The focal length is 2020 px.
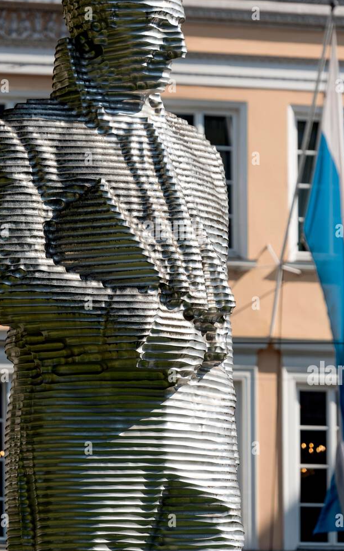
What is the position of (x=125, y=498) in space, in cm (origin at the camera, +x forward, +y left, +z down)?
(745, 17, 82)

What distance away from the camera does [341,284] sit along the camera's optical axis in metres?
21.2

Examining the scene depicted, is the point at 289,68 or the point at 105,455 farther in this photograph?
the point at 289,68

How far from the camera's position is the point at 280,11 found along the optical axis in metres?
24.1

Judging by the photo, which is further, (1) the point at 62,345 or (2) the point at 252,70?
(2) the point at 252,70

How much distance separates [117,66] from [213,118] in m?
16.0

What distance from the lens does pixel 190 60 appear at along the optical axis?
937 inches

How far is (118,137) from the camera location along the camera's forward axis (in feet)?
25.8

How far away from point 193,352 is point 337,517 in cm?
1358

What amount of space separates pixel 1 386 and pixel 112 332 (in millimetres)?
15298

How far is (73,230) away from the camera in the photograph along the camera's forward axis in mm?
7620

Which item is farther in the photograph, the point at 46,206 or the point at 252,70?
the point at 252,70

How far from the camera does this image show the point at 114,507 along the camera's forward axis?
293 inches

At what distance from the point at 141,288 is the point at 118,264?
0.13 m

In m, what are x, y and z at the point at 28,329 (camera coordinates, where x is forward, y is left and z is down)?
(7.58, 0.54, 0.20)

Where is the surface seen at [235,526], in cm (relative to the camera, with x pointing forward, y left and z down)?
(778, -24, 96)

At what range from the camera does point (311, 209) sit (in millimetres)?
21604

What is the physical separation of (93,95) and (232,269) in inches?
621

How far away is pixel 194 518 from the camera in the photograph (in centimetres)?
761

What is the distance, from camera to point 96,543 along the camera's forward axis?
7.40 m

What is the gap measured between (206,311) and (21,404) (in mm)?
791
